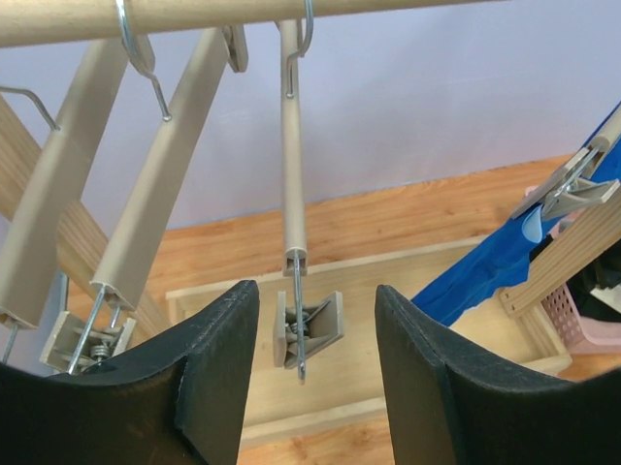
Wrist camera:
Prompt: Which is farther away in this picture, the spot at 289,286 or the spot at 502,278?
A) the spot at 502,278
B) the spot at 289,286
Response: B) the spot at 289,286

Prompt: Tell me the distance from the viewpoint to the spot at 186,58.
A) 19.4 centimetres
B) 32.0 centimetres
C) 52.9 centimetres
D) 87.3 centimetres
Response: C) 52.9 centimetres

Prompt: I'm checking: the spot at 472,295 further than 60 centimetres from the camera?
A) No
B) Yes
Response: A) No

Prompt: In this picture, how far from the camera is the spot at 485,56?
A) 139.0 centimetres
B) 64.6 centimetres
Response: B) 64.6 centimetres

